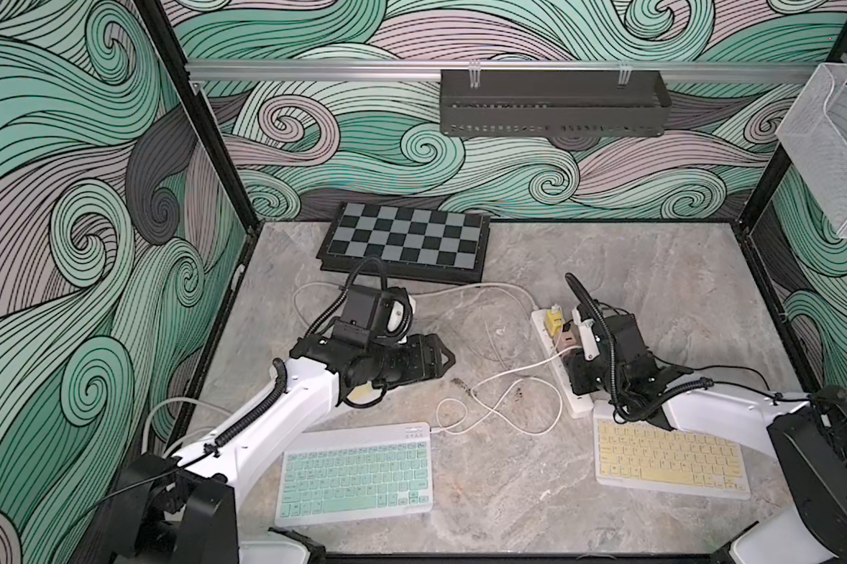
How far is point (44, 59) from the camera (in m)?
0.684
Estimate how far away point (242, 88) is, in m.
1.019
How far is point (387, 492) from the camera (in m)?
0.838
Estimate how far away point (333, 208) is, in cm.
122.8
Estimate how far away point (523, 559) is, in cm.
79.2
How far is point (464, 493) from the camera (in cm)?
84.5
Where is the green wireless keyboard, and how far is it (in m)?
(388, 469), 0.865 m
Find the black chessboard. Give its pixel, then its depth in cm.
(410, 239), 115.7 cm
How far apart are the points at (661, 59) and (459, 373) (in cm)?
70.0
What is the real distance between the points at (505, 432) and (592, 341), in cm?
27.4
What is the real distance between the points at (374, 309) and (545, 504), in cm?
43.4
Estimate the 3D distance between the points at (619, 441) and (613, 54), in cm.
69.8
